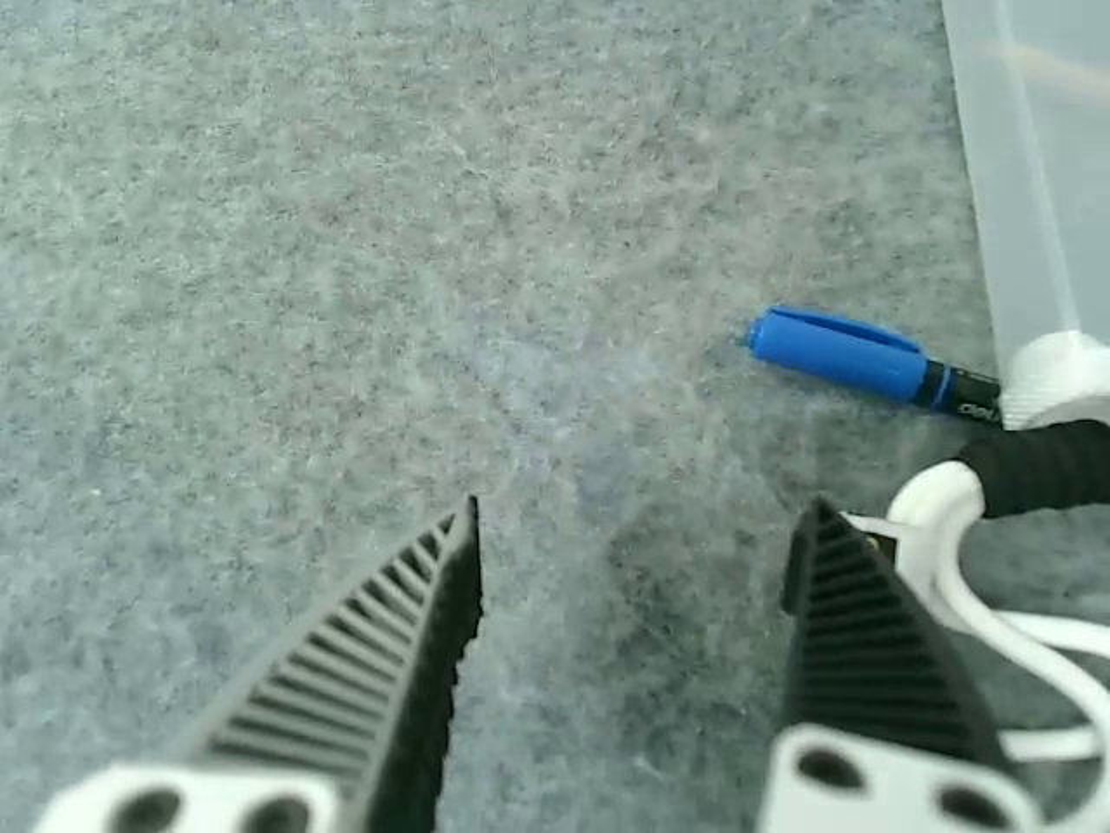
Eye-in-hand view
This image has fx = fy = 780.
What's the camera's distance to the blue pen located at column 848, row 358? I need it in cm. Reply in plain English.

Looking through the camera, the blue pen located at column 848, row 358 is about 17.8 cm away.

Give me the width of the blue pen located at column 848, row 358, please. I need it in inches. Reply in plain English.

Width-wise, the blue pen located at column 848, row 358 comes in at 0.6 in.

